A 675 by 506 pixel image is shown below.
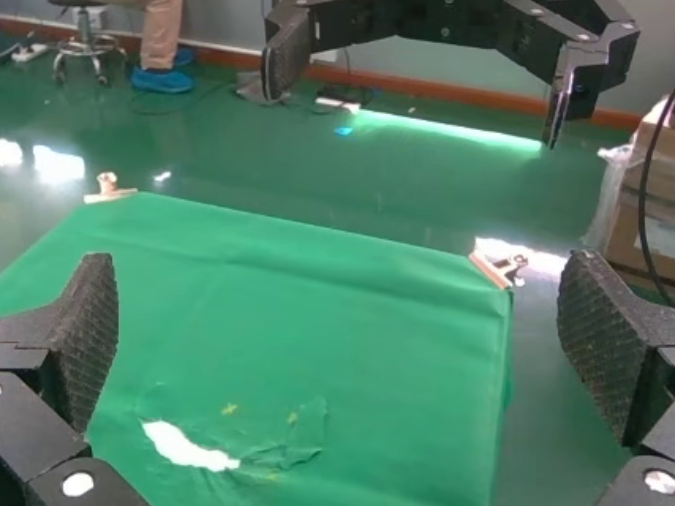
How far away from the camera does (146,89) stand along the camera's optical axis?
3.208 m

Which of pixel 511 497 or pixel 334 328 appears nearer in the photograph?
pixel 334 328

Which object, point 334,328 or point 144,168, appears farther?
point 144,168

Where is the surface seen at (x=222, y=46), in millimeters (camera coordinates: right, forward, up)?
(-595, 3469, 1059)

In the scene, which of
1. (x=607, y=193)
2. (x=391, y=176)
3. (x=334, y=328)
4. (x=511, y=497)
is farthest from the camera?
(x=391, y=176)

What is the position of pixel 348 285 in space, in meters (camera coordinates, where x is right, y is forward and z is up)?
(0.012, 0.837, -0.039)

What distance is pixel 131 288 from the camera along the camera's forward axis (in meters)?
0.807

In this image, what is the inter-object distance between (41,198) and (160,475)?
6.632ft

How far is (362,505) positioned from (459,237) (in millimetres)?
1783

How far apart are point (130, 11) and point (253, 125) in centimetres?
110.0

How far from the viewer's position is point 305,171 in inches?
103.81

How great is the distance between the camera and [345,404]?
0.683 metres

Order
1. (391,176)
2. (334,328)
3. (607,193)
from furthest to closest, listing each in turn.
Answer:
(391,176)
(607,193)
(334,328)

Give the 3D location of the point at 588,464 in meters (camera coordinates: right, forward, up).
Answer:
(0.561, 1.586, -0.473)

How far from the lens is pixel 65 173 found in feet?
8.307

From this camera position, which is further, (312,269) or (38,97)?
(38,97)

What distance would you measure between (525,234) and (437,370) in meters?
1.704

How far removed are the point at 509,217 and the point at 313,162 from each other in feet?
2.560

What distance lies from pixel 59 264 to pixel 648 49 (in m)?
2.557

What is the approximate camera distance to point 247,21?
10.969ft

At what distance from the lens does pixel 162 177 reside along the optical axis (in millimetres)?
2548

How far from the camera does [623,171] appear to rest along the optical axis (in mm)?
1930

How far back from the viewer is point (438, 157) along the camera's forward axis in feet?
9.153
